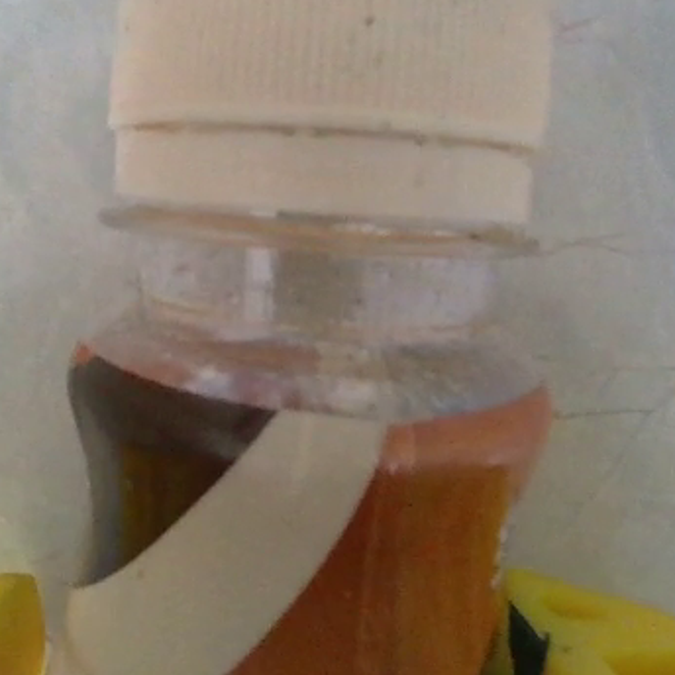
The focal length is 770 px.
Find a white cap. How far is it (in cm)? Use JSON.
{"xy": [316, 63], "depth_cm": 6.0}
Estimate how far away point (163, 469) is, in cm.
6.5
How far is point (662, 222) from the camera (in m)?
0.076
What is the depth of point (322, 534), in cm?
6.2
